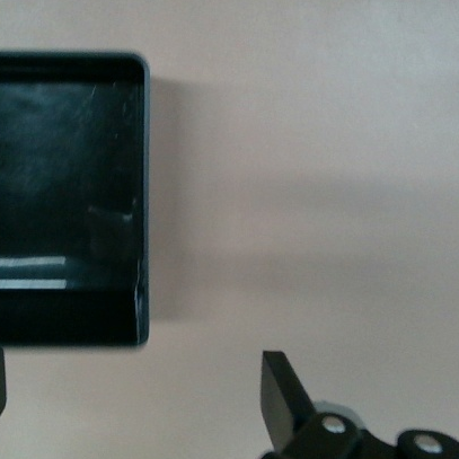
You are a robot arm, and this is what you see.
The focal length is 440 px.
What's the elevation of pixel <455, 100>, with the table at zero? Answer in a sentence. It's 0.0 cm up.
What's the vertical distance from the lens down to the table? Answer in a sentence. It's 42.8 cm up.
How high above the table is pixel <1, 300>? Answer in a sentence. Its height is 2.2 cm.
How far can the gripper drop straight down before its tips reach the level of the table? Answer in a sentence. The drop is 28.3 cm.
